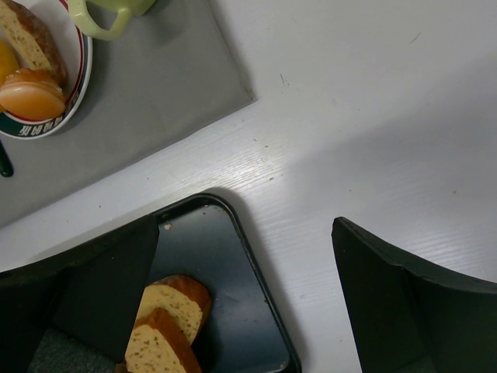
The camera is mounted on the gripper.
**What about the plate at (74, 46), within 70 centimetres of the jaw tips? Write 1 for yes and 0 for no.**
1

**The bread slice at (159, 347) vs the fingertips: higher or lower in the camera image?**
Lower.

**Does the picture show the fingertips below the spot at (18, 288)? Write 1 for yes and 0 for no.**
0.

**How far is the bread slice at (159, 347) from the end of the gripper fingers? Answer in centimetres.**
About 25.6 centimetres.

